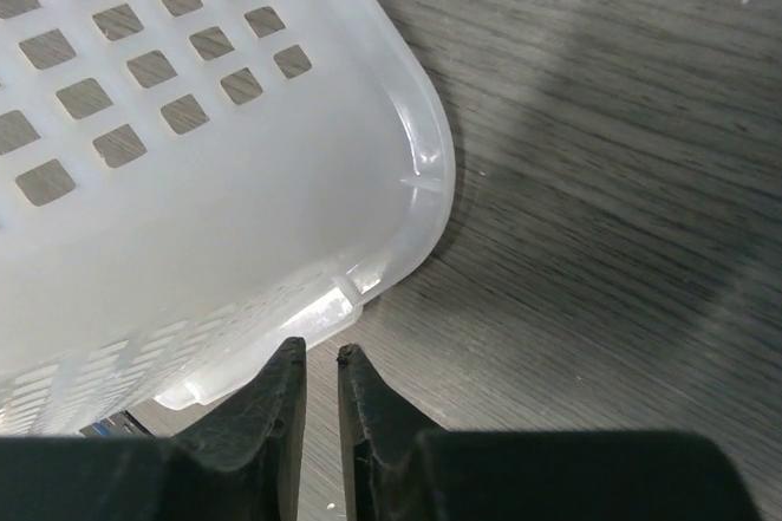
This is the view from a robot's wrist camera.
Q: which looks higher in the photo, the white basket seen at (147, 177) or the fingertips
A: The white basket seen at (147, 177).
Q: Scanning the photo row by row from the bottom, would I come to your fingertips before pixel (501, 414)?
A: No.
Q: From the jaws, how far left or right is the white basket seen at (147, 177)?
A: Left: 1.2 inches.
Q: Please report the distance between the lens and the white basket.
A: 3.6 inches.
